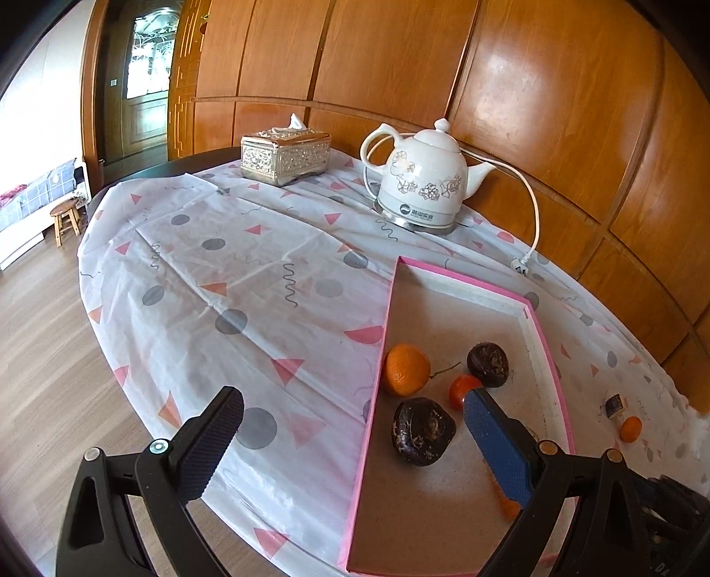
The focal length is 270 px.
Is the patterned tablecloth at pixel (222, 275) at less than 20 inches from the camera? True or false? True.
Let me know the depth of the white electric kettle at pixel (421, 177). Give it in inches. 14.6
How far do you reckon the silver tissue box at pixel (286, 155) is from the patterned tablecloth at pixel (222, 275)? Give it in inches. 11.7
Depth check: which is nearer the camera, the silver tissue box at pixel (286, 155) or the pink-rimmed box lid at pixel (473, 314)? pink-rimmed box lid
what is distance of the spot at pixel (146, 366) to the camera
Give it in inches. 7.2
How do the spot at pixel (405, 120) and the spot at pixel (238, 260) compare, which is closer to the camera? spot at pixel (238, 260)
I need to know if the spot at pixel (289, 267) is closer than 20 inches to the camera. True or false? True.
